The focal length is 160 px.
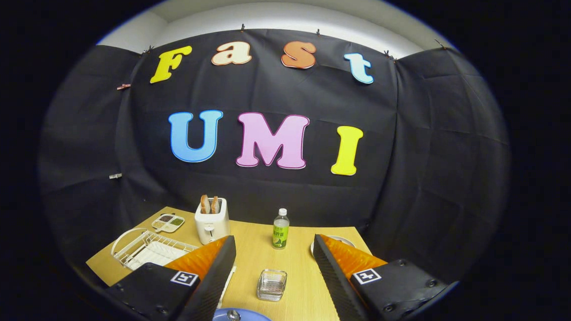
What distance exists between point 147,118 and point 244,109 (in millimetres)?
657

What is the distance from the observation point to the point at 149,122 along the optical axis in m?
0.731

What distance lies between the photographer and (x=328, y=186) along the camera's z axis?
864 mm

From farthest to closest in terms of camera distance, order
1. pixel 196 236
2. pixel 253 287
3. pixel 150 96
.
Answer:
pixel 150 96 → pixel 196 236 → pixel 253 287

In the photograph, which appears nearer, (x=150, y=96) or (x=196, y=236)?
(x=196, y=236)

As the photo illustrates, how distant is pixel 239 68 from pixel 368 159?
941 millimetres

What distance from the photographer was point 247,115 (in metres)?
0.789

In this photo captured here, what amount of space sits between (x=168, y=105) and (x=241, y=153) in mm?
583

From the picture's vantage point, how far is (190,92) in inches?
29.30

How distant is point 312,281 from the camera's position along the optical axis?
0.386m

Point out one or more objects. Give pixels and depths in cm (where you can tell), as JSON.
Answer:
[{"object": "wooden table", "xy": [297, 305]}, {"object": "white plate", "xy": [350, 243]}, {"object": "small clear basket", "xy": [272, 284]}, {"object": "white wire dish rack", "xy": [150, 248]}, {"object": "green-labelled bottle", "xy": [280, 229], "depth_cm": 54.9}, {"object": "metal spoon", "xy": [235, 319]}]

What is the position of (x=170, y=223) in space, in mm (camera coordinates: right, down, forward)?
(-568, 347, 608)

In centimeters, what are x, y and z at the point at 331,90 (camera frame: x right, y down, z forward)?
(25.4, -44.5, 80.1)

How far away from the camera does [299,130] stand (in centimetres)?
81.8

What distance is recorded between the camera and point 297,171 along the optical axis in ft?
2.755

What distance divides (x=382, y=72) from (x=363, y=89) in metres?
0.272

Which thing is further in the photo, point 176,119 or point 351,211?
point 351,211

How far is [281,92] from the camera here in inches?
31.07
